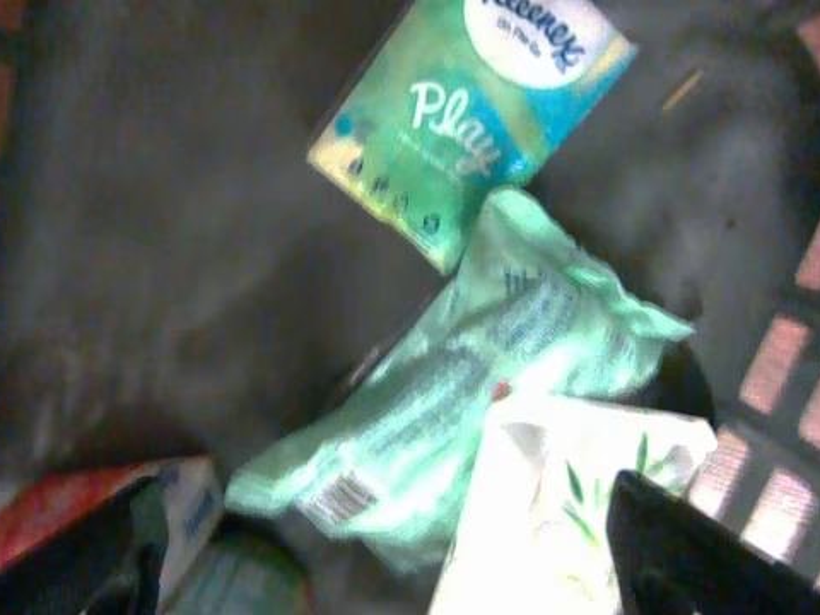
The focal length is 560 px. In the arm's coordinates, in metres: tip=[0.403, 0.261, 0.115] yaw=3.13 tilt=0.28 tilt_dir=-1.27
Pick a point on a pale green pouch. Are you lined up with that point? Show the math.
Pale green pouch: at (535, 325)
Spot straight below the gripper: (406, 394)
Gap right in the image ~ 0.033 m
Gap up in the image ~ 0.020 m
Image right, in the arm's axes = (cos(yaw), sin(yaw)) = (cos(3.13), sin(3.13)) = (-1.000, 0.012)
Image up, in the arm's axes = (-sin(yaw), cos(yaw)) = (-0.012, -1.000)
Move = gap right * image right + gap up * image up = 0.033 * (-1.000, 0.012) + 0.020 * (-0.012, -1.000) = (-0.033, -0.020) m
Goal = tip + move = (0.403, 0.261) + (-0.033, -0.020) = (0.370, 0.241) m
Distance to move = sqrt((-0.033)**2 + (-0.020)**2) = 0.039 m
Lined up (within 0.02 m)? 0.039 >= 0.02, so no
